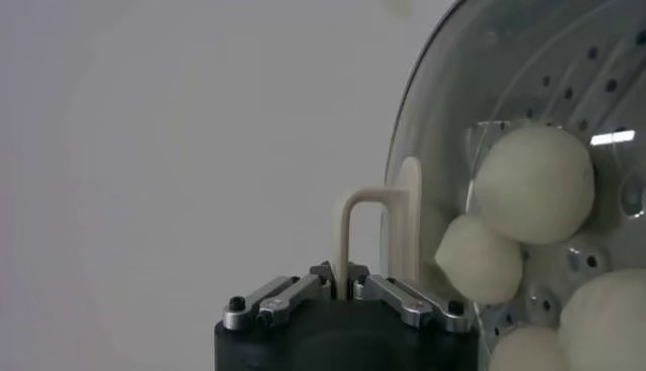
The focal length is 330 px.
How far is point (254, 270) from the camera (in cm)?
51.2
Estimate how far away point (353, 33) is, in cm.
52.0
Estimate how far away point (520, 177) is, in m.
0.197
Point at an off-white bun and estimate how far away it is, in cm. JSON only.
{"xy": [535, 177], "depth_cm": 19.2}
